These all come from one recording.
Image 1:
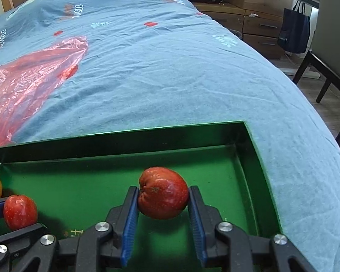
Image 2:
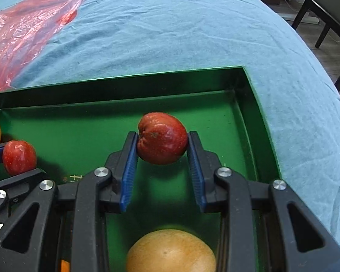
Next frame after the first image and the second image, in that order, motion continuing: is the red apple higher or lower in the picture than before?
higher

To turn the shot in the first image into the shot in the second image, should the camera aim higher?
no

